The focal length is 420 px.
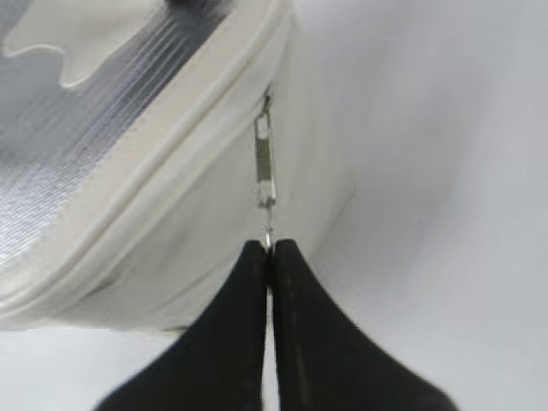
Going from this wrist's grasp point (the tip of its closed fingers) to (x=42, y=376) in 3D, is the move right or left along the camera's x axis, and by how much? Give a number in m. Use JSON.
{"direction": "left", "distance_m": 0.147}

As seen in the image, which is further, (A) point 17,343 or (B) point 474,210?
(A) point 17,343

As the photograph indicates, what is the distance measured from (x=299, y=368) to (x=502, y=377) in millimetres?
154

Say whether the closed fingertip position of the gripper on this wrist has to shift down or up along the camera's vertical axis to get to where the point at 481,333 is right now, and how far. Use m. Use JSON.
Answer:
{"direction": "down", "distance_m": 0.037}

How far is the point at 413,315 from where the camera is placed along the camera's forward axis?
196 mm

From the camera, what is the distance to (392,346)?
0.196m

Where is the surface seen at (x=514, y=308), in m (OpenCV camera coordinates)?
(0.102, 0.051, 0.182)

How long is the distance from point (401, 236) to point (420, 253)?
0.48 inches

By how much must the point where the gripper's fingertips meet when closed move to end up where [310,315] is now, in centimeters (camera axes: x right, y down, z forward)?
(0.8, -0.1, -4.0)

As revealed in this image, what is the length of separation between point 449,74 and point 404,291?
4.48 inches

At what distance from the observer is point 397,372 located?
0.063 m

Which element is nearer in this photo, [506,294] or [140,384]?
[140,384]

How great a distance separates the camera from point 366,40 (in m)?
0.243

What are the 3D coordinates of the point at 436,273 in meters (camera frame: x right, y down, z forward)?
(0.075, 0.039, 0.198)

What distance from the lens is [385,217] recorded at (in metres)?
0.213

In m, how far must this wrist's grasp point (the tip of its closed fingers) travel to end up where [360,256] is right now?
0.102

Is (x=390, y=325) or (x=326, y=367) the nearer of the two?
(x=326, y=367)

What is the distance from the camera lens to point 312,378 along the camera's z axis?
0.062 meters

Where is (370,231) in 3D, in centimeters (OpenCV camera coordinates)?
(4.8, 2.1, 21.4)

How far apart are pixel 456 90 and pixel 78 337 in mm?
265

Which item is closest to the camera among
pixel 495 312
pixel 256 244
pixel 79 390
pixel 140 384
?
pixel 140 384

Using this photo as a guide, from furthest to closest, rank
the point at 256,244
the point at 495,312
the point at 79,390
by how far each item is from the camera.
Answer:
the point at 79,390 → the point at 495,312 → the point at 256,244

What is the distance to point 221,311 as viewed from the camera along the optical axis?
83 millimetres

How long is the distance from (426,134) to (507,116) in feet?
0.120

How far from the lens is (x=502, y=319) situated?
0.183 meters

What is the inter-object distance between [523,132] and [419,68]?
61 mm

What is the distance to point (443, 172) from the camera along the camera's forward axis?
0.208 metres
